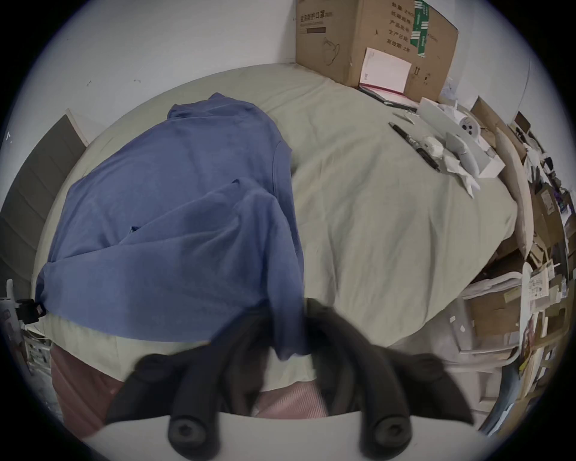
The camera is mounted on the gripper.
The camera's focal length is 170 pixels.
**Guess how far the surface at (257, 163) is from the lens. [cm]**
Approximately 18.9 cm

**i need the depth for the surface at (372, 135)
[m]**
Approximately 0.237 m

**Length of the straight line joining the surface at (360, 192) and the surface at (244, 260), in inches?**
Approximately 5.5 in

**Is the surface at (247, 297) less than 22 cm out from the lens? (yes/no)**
Yes

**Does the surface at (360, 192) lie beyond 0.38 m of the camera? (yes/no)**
No

